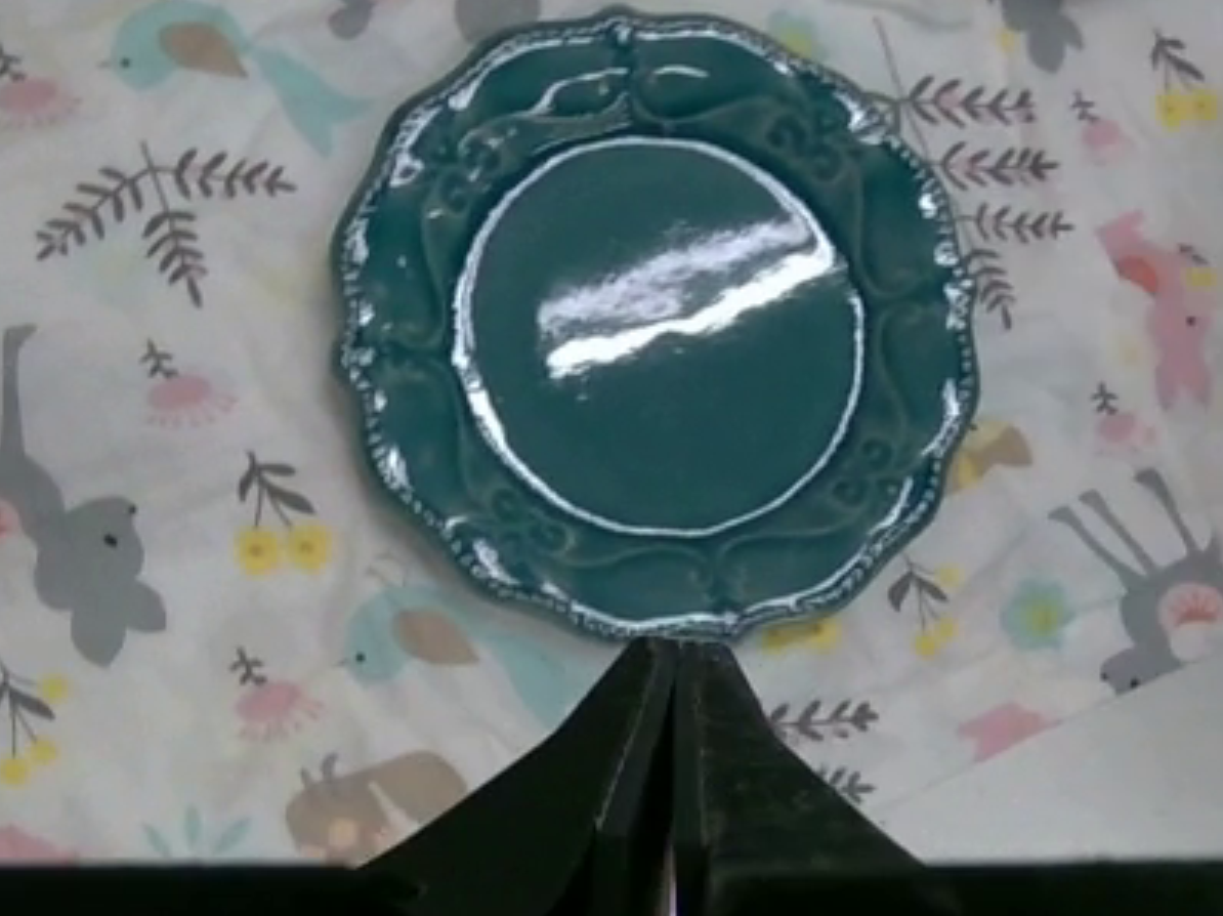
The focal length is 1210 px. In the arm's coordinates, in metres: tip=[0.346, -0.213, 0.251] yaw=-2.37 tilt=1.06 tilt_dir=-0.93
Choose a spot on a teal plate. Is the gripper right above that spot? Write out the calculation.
Teal plate: at (652, 330)
Going straight down, the gripper lands at: (535, 699)
Gap right in the image ~ 0.034 m
Gap up in the image ~ 0.118 m
Image right, in the arm's axes = (cos(yaw), sin(yaw)) = (cos(-2.37), sin(-2.37)) = (-0.717, -0.697)
Image up, in the arm's axes = (-sin(yaw), cos(yaw)) = (0.697, -0.717)
Move = gap right * image right + gap up * image up = 0.034 * (-0.717, -0.697) + 0.118 * (0.697, -0.717) = (0.058, -0.108) m
Goal = tip + move = (0.346, -0.213) + (0.058, -0.108) = (0.404, -0.321) m
Distance to move = sqrt(0.058**2 + (-0.108)**2) = 0.123 m
Lined up (within 0.02 m)? 0.123 >= 0.02, so no
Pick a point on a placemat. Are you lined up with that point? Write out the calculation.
Placemat: at (10, 238)
Going straight down, the gripper lands at: (535, 699)
Gap right in the image ~ -0.159 m
Gap up in the image ~ 0.135 m
Image right, in the arm's axes = (cos(yaw), sin(yaw)) = (cos(-2.37), sin(-2.37)) = (-0.717, -0.697)
Image up, in the arm's axes = (-sin(yaw), cos(yaw)) = (0.697, -0.717)
Move = gap right * image right + gap up * image up = -0.159 * (-0.717, -0.697) + 0.135 * (0.697, -0.717) = (0.208, 0.014) m
Goal = tip + move = (0.346, -0.213) + (0.208, 0.014) = (0.554, -0.199) m
Distance to move = sqrt(0.208**2 + 0.014**2) = 0.208 m
Lined up (within 0.02 m)? 0.208 >= 0.02, so no
